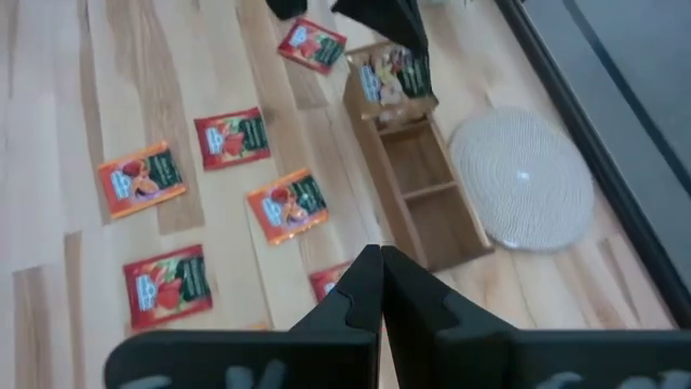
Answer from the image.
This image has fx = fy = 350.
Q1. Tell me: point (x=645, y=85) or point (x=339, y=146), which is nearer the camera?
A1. Point (x=339, y=146).

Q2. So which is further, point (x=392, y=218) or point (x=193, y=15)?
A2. Point (x=193, y=15).

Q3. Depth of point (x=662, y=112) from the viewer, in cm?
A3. 168.2 cm.

